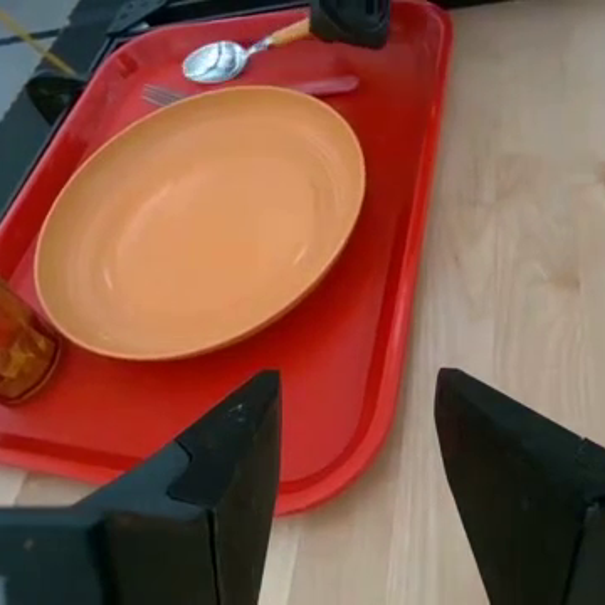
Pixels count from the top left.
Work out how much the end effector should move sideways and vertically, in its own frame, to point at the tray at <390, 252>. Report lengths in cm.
The gripper should go 4.3 cm right and 3.4 cm down.

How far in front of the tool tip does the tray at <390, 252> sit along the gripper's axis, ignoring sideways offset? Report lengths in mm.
Roughly 257 mm.

